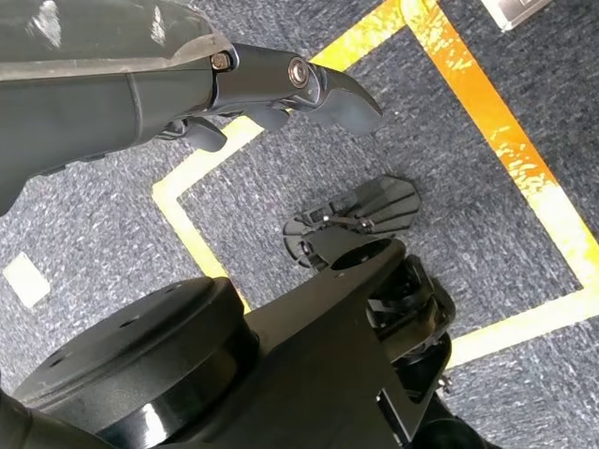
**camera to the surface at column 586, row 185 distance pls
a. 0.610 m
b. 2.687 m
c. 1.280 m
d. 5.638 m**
a.

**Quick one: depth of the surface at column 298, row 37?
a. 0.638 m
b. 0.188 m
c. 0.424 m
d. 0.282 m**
a.

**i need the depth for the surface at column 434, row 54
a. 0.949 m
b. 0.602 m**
b.

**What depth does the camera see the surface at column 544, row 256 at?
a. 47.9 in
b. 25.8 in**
b.

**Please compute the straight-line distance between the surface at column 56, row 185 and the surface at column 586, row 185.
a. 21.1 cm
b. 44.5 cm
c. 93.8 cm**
c.

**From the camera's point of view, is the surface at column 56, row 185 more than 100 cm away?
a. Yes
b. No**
b.

